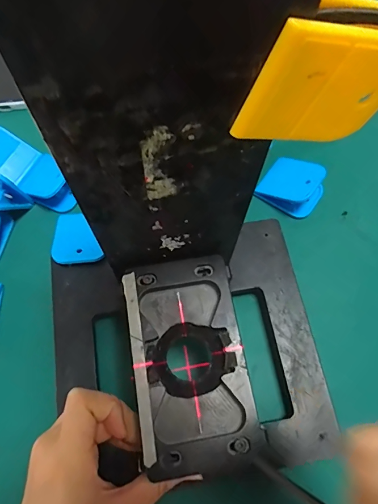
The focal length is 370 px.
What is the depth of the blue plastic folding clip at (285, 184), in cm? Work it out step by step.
Opposite edges: (268, 170), (319, 200)
Physical span ≈ 5.5 cm
Apparent span = √((319 − 268)² + (200 − 170)²) = 59 px
Depth = focal length × physical span / apparent span = 370 × 5.5 / 59 = 34.5 cm
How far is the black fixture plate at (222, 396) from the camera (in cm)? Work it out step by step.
Opposite edges: (173, 261), (206, 475)
Physical span ≈ 14.0 cm
Apparent span = √((206 − 173)² + (475 − 261)²) = 217 px
Depth = focal length × physical span / apparent span = 370 × 14.0 / 217 = 23.9 cm
